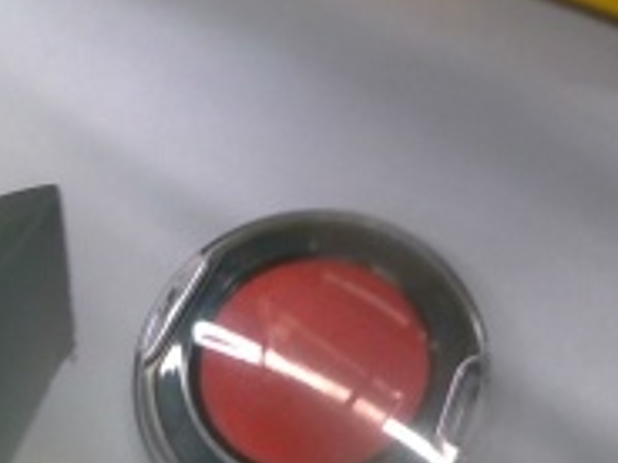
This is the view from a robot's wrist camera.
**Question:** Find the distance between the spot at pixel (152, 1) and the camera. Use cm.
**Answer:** about 20.2 centimeters

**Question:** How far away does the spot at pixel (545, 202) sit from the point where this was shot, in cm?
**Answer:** about 15.2 centimeters

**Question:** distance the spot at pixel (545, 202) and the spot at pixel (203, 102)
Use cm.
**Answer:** about 8.4 centimeters

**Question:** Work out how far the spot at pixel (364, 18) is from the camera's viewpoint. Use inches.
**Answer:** about 7.5 inches

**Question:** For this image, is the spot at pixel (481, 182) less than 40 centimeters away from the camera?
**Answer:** yes

